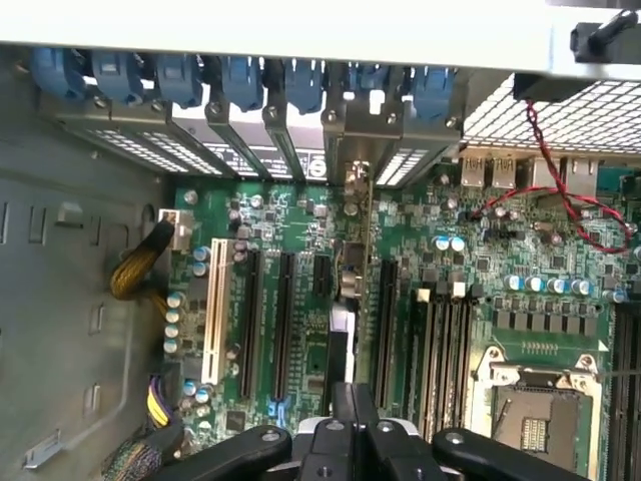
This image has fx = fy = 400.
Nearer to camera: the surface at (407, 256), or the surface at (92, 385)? the surface at (92, 385)
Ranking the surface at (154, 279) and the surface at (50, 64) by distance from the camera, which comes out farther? the surface at (154, 279)
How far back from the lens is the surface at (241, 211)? about 24.7 cm
